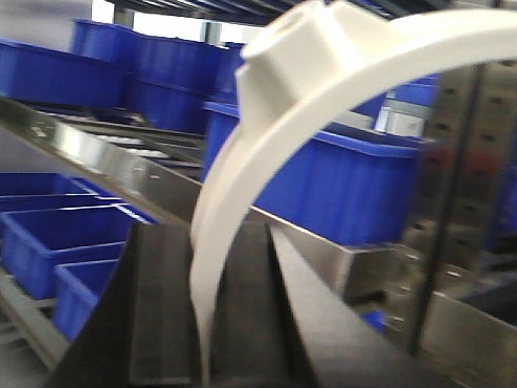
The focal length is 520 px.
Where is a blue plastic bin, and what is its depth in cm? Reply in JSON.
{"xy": [18, 69], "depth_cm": 190.4}
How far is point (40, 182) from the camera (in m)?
2.693
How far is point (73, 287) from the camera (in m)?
1.592
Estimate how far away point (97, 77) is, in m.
2.146
